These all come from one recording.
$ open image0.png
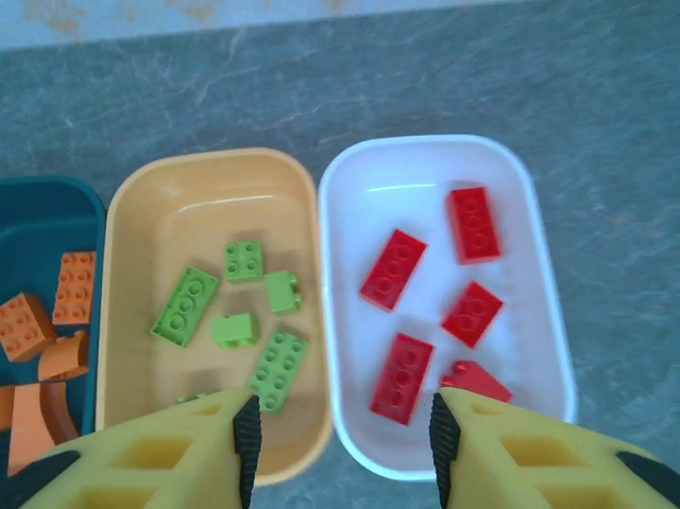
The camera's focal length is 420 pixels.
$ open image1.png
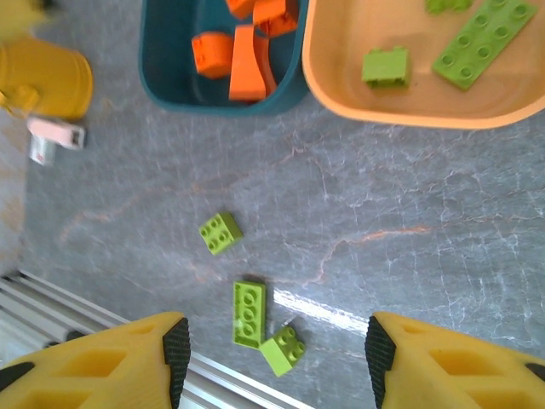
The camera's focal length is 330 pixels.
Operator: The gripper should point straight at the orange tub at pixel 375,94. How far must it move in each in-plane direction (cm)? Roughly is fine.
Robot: right by 8 cm, then up by 3 cm
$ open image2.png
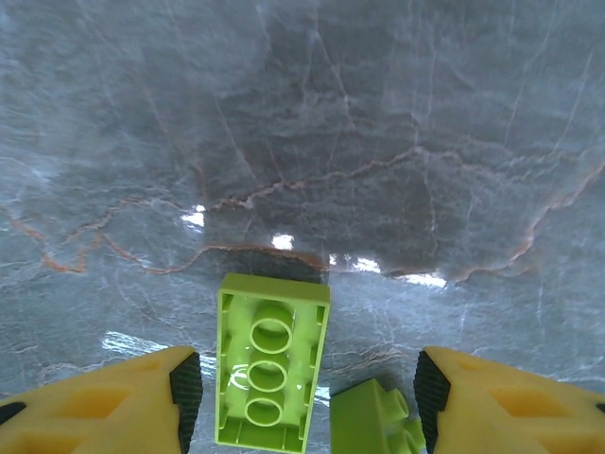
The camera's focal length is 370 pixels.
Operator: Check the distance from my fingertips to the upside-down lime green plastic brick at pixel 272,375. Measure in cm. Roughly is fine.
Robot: 3 cm
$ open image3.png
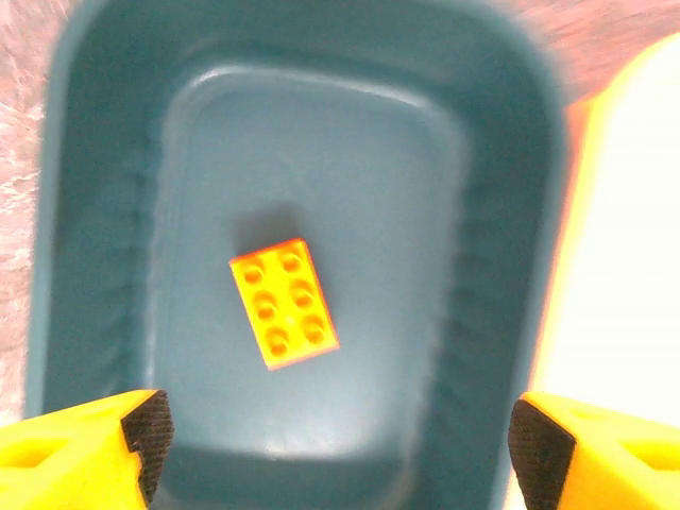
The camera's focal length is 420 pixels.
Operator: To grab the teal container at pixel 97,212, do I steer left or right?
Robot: left
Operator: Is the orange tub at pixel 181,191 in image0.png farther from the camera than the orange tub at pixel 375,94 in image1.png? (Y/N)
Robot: Y
